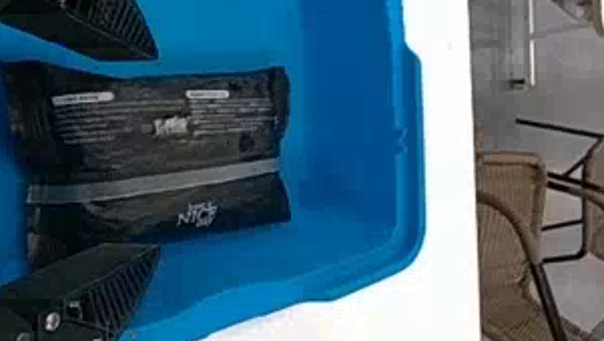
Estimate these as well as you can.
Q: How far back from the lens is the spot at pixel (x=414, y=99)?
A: I'd say 9.5 in.
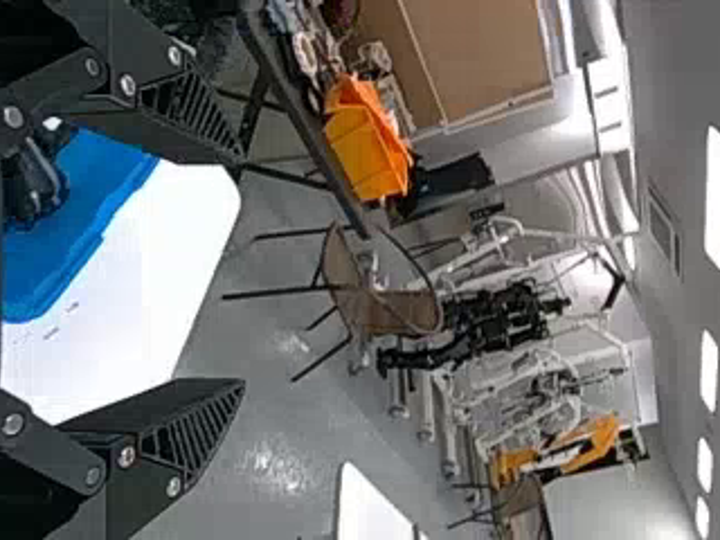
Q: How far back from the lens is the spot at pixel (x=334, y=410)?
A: I'd say 104.3 in.
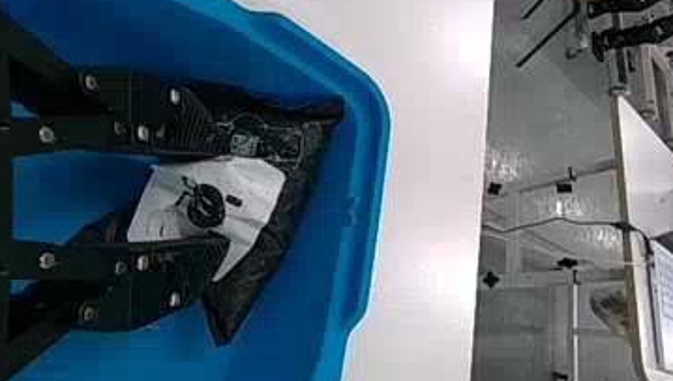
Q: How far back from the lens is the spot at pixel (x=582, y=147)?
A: I'd say 88.8 in.
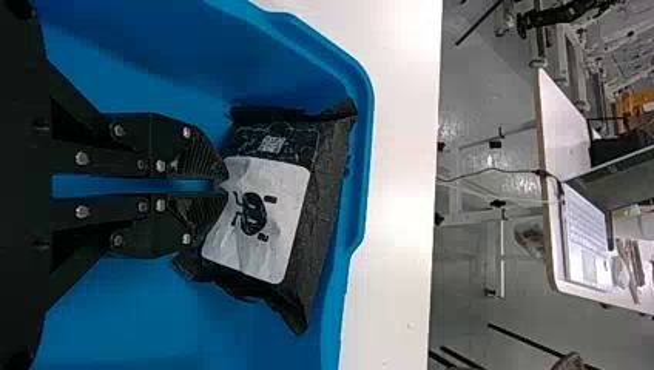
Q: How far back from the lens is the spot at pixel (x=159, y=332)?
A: I'd say 7.4 in.
